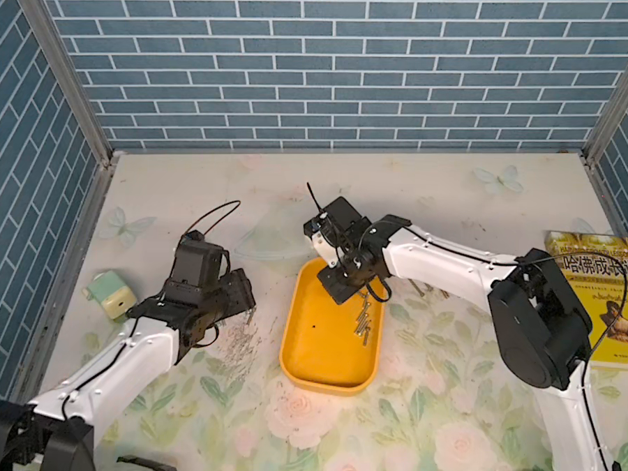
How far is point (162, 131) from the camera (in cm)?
122.7
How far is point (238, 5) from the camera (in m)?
0.98
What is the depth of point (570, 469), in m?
0.64
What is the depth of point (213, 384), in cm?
88.0
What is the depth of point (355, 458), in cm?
81.1
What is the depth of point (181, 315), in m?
0.63
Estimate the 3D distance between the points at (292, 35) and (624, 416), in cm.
90.9
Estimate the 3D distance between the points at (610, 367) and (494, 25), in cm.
66.5
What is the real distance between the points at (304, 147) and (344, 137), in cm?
10.3
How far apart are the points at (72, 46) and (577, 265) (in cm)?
109.9
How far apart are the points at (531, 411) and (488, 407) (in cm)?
6.9
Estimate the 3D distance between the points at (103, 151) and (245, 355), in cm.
64.7
